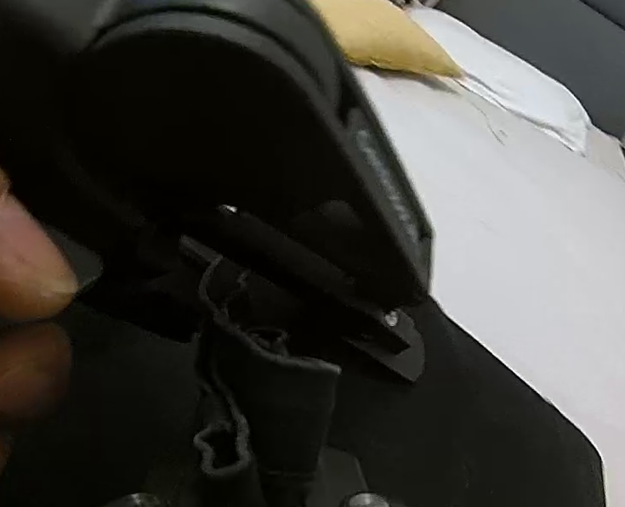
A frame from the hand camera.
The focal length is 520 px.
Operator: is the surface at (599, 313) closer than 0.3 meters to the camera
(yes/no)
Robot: no
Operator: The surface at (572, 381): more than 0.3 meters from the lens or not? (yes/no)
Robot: yes
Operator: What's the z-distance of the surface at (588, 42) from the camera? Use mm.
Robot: roughly 1704 millimeters
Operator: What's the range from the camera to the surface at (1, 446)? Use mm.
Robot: roughly 74 millimeters
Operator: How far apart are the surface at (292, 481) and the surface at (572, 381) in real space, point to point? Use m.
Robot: roughly 0.419 meters
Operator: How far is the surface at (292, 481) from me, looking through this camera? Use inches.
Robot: roughly 3.6 inches
